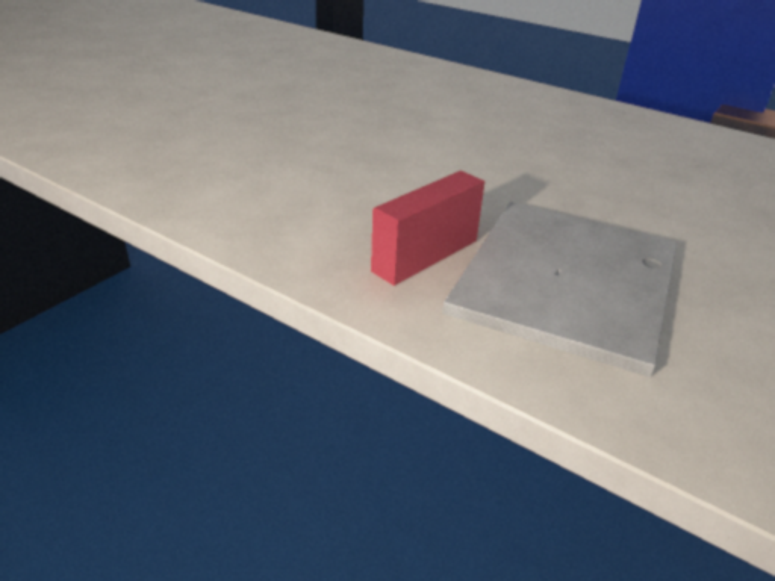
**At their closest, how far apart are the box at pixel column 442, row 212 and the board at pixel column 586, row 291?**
0.010 metres.

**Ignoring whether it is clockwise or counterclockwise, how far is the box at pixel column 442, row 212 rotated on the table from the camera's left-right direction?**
45°.

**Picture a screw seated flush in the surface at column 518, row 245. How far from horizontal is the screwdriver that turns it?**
90°.

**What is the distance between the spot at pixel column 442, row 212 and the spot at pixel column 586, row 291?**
0.137 metres.

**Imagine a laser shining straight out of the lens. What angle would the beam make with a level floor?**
36°.

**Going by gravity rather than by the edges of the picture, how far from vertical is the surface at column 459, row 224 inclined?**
0°.

